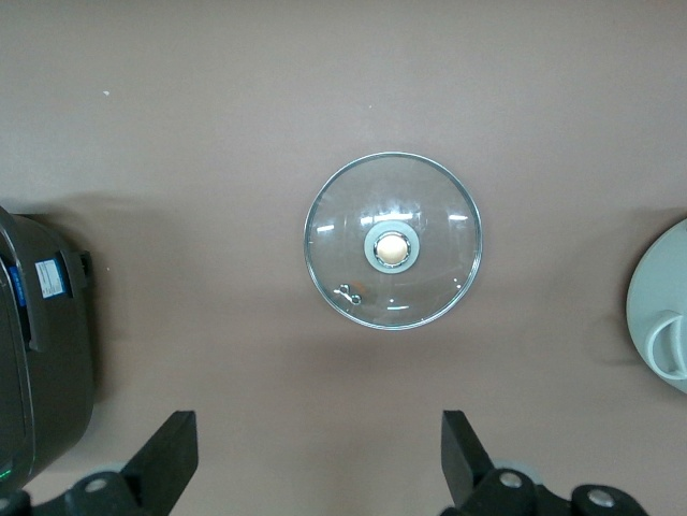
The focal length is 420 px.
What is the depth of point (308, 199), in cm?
56.5
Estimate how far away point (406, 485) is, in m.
0.614
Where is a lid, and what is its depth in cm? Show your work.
Pixel: (394, 228)
Edges: (305, 241), (481, 241)
Apparent span = 481 − 305 = 176 px
Physical span ≈ 23.7 cm
Depth = focal length × physical span / apparent span = 420 × 23.7 / 176 = 56.6 cm
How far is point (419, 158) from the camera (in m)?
0.545
